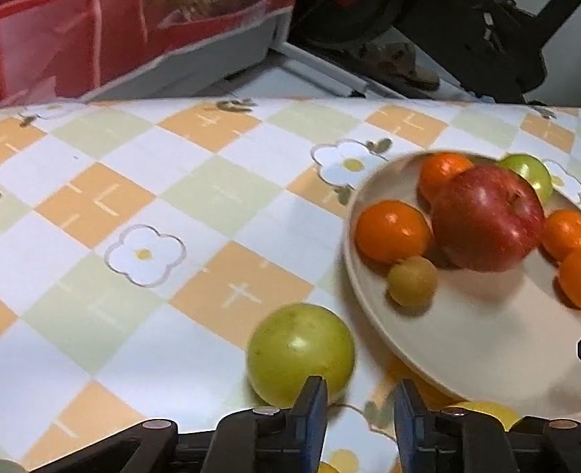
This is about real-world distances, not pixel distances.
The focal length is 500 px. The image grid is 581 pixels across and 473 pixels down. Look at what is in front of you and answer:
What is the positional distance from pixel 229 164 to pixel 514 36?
3.248 feet

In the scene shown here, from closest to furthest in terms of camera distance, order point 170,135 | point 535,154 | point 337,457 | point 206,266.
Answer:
point 337,457 → point 206,266 → point 170,135 → point 535,154

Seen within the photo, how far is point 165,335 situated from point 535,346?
8.03 inches

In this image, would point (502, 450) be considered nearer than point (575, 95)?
Yes

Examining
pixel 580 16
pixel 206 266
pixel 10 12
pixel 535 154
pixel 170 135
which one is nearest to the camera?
pixel 206 266

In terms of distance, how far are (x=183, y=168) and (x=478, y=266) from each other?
0.629ft

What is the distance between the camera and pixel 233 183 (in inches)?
12.45

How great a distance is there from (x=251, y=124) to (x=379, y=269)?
0.156 m

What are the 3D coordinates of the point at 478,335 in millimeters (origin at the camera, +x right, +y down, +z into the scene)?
(103, 54, 257)

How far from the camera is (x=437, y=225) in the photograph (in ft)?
0.860

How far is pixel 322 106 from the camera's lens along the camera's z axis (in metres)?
0.397

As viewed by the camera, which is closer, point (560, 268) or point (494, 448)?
point (494, 448)

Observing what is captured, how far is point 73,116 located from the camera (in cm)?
34.5

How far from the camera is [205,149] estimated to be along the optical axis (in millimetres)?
336

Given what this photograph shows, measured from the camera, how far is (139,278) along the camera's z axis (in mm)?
257

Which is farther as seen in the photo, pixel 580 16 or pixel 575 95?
pixel 575 95

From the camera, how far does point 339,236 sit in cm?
29.7

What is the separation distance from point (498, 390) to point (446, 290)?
66mm

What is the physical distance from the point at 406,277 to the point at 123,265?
0.151 meters

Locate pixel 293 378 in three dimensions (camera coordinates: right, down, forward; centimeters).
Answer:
(0.1, 5.7, 19.6)

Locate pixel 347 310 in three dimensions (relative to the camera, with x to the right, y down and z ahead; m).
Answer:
(0.030, 0.039, 0.263)

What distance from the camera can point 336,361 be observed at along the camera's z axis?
0.203 metres

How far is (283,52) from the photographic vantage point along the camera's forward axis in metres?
1.308
